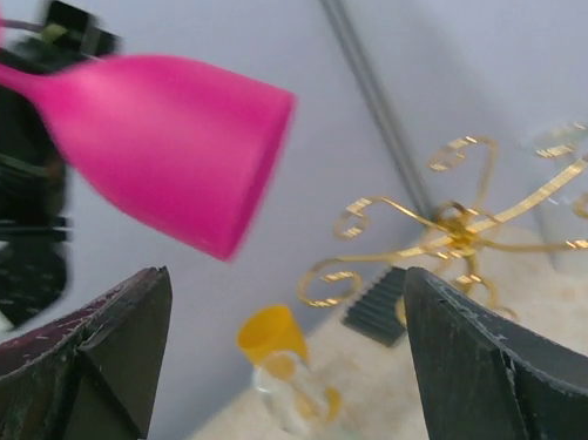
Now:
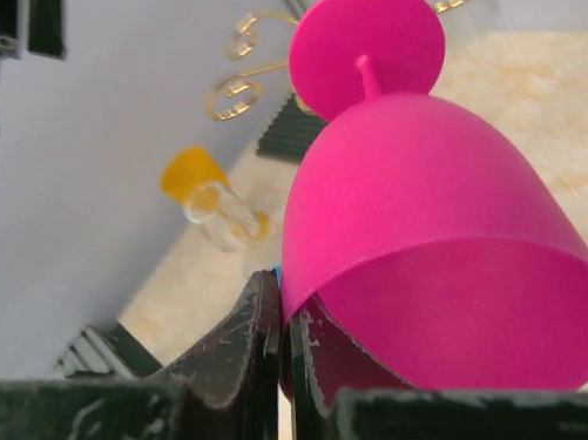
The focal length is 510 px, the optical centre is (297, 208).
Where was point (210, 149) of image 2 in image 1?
[296, 306]
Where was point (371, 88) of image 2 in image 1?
hidden
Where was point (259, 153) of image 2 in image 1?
[346, 322]
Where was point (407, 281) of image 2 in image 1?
out of view
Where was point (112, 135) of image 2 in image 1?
[205, 273]
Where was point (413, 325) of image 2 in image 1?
out of view
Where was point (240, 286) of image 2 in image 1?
out of view
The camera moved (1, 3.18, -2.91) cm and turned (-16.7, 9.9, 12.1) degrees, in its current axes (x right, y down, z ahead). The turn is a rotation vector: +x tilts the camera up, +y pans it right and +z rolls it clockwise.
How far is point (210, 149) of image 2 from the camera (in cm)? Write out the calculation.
Same point in image 1: (296, 306)
Lens distortion: small
With the camera's turn undone = (296, 306) rotated by (16.7, -9.9, -12.1) degrees = (213, 164)
Disparity in y = 164 - 149 = 15 px
Pixels from centre = 164 - 208 = -44 px
Depth = (focal length × move down - pixels from centre × move ahead) / disparity = (510 × 3.18 - (-44) × (-2.91)) / 15 = (1621.8 - 128.04) / 15 = 1493.76 / 15 = 99.6 cm
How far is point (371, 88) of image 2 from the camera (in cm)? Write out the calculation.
Same point in image 1: hidden, so can't triangulate
Depth by eye ≈ 21.5 cm
